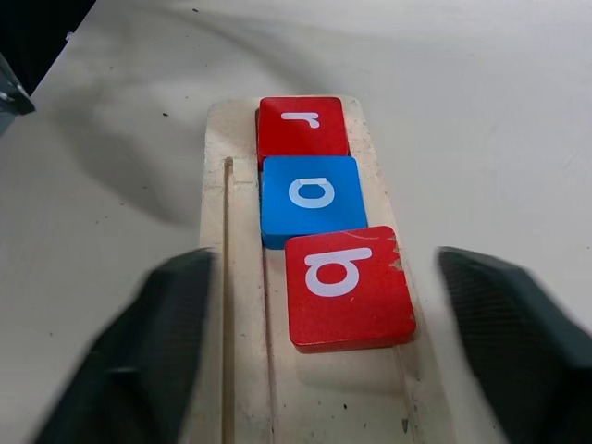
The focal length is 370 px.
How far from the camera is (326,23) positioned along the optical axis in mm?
187

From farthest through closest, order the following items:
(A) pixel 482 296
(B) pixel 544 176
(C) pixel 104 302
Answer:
(B) pixel 544 176, (C) pixel 104 302, (A) pixel 482 296

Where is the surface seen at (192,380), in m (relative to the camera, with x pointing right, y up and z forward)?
(-0.021, -0.034, 0.077)

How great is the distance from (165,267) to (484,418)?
0.081 metres

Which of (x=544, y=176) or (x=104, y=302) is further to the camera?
(x=544, y=176)

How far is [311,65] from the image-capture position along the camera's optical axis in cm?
16.7

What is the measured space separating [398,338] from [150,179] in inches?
3.74

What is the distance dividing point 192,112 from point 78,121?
4.5 cm

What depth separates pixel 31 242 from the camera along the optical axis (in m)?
0.112

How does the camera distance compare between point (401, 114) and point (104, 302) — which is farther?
point (401, 114)

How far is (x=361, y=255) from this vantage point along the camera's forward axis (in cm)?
9.6

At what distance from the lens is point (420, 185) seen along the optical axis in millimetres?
126

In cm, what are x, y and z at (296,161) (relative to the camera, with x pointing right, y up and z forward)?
(0.1, 2.0, 11.9)

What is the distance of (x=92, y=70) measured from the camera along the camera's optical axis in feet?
0.531

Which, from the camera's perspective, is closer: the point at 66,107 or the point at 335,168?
the point at 335,168

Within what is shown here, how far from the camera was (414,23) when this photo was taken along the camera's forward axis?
185mm

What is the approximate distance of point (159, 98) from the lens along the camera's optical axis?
5.97 inches

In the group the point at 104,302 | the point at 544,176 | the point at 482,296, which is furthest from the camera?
the point at 544,176

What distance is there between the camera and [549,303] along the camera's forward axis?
0.225ft

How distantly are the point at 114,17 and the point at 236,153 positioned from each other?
124mm

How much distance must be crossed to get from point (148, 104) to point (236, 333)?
0.105 metres

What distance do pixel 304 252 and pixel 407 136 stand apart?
0.071 meters

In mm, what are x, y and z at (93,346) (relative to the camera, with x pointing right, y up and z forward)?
(-34, -21, 61)
